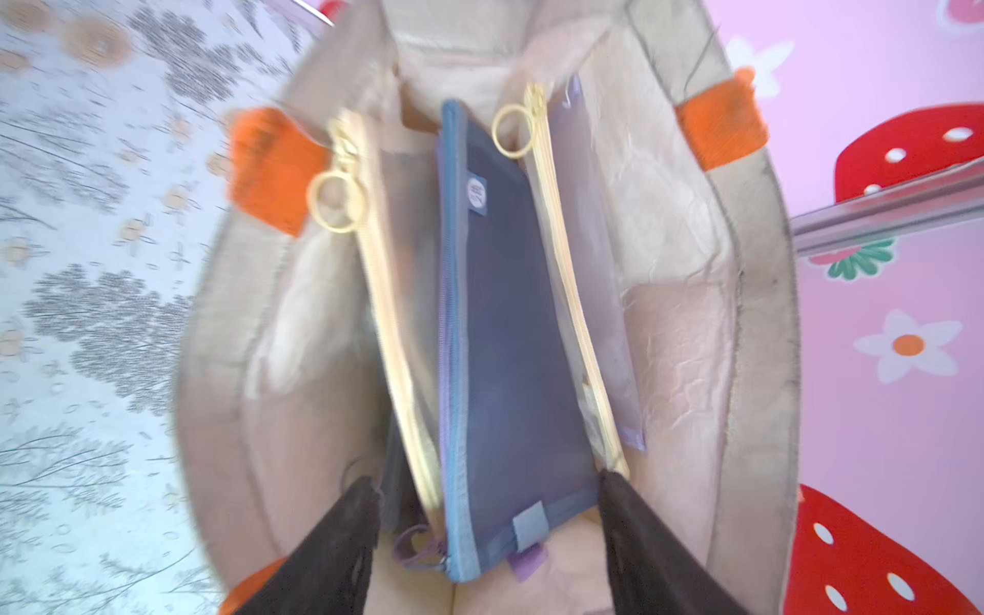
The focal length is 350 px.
Measured from the fingertips, the canvas bag at column 665, row 319 is 19 cm away.
